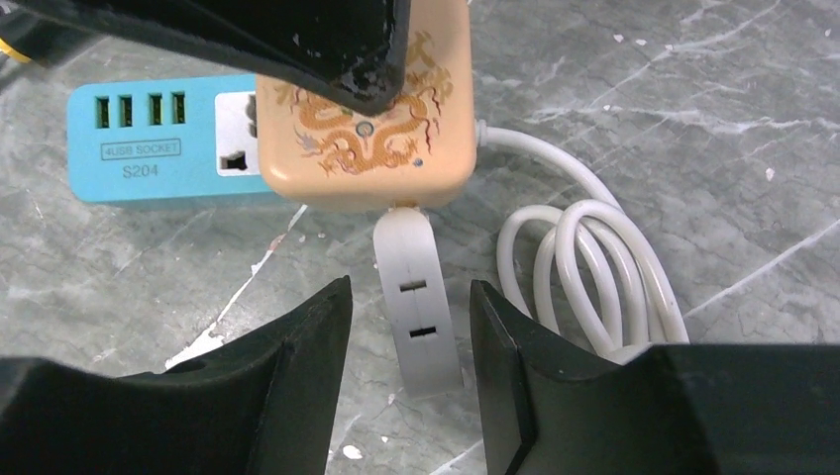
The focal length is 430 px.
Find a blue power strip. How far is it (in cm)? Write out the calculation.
Position in the image: (161, 142)
Opposite edges: (167, 80), (173, 199)
Apparent size = √((173 − 167)² + (199 − 80)²) = 119 px
Actual size ≈ 5.0 cm
Depth = focal length × actual size ÷ apparent size = 430 × 5.0 ÷ 119 = 18.1 cm
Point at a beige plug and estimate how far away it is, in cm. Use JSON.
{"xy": [345, 160], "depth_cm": 10.5}
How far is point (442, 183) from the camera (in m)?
0.11
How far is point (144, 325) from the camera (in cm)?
19.5
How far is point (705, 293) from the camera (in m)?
0.19
